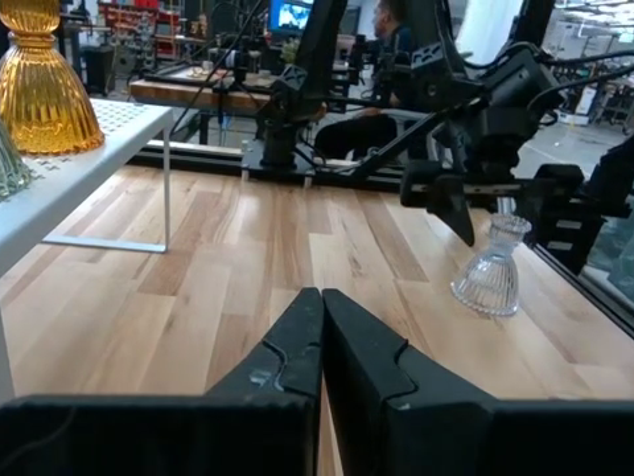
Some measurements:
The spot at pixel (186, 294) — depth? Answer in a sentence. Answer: The spot at pixel (186, 294) is at a depth of 0.379 metres.
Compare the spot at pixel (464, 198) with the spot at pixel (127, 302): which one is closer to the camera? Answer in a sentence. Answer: From the camera's viewpoint, the closer of the spot at pixel (464, 198) and the spot at pixel (127, 302) is the spot at pixel (127, 302).
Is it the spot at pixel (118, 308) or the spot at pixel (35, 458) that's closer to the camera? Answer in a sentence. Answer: Depth-wise, of the spot at pixel (118, 308) and the spot at pixel (35, 458), the nearer is the spot at pixel (35, 458).
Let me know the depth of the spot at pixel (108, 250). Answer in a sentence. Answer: The z-distance from the camera to the spot at pixel (108, 250) is 0.427 metres.
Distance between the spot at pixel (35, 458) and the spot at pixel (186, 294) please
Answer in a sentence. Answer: A straight line from the spot at pixel (35, 458) to the spot at pixel (186, 294) would be 0.359 metres long.
